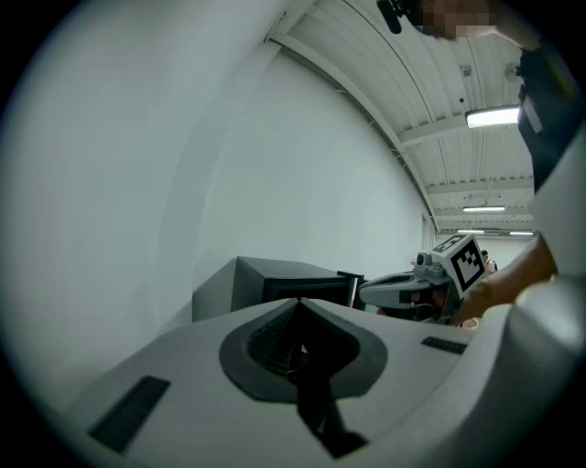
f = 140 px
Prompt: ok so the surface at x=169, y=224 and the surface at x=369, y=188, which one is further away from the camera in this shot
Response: the surface at x=369, y=188

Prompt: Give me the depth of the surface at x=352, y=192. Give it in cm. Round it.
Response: about 107 centimetres

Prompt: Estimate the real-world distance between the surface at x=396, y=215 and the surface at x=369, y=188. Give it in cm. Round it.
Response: about 79 centimetres

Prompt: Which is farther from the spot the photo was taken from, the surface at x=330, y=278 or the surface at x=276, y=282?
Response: the surface at x=330, y=278

